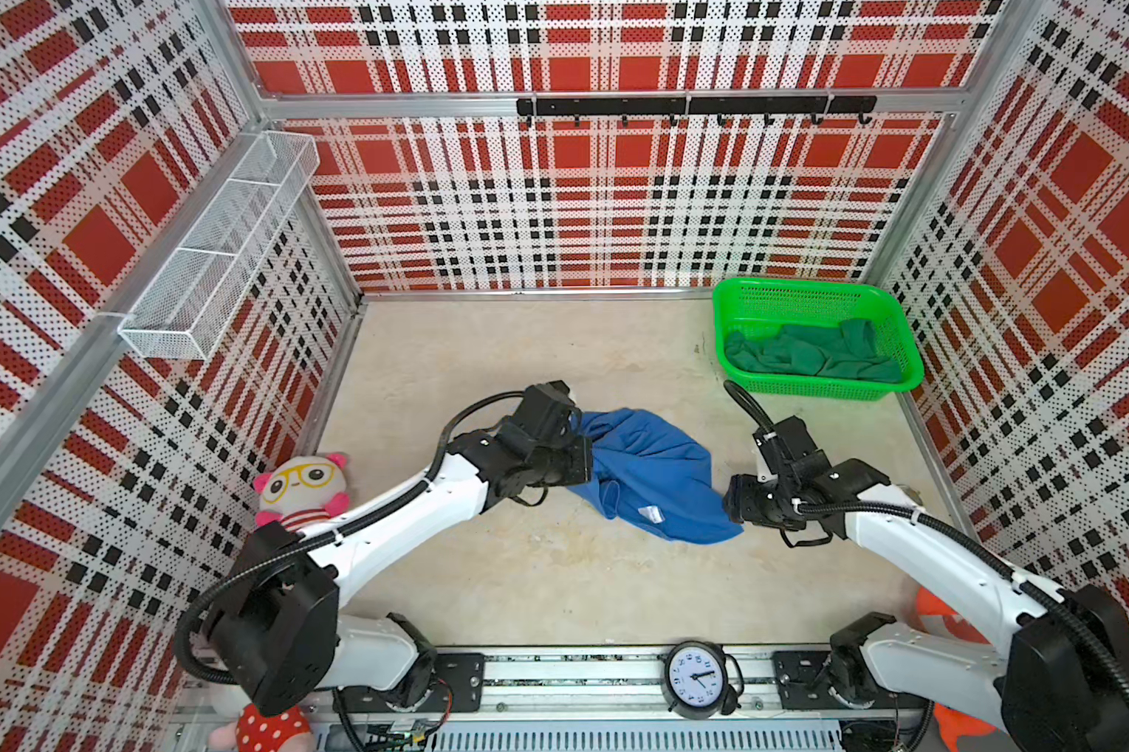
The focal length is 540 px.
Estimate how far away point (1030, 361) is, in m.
0.81
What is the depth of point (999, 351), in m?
0.87
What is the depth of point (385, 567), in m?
0.49
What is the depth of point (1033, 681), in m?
0.41
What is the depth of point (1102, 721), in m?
0.40
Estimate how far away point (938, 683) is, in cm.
54.1
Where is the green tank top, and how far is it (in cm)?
(847, 350), 110.9 cm
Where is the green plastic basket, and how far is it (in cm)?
(816, 340), 114.7 cm
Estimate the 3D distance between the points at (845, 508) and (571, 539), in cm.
44.9
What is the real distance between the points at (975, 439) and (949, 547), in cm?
55.0
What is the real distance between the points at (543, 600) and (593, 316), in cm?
60.2
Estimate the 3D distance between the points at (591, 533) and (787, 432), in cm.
38.4
